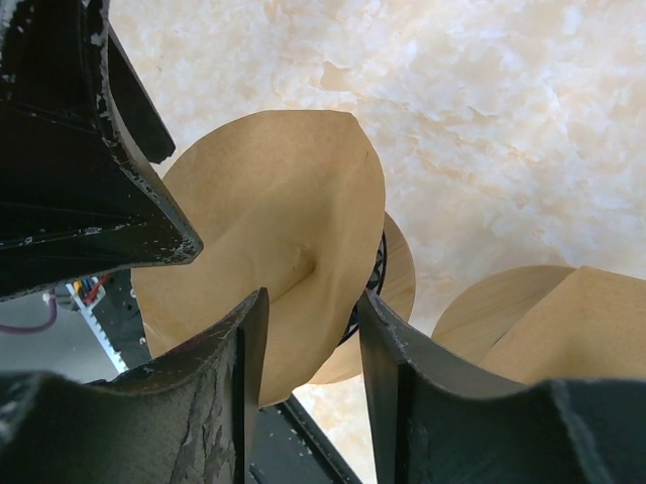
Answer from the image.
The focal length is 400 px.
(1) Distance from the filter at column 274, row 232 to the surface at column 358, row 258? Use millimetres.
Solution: My estimate is 57 millimetres.
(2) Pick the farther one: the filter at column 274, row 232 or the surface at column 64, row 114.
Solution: That's the filter at column 274, row 232.
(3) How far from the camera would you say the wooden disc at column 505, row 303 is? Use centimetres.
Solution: 20.5 centimetres from the camera.
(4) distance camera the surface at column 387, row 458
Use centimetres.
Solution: Depth: 9.0 centimetres.
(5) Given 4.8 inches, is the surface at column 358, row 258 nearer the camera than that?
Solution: No.
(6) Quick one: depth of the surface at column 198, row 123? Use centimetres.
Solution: Around 44.3 centimetres.
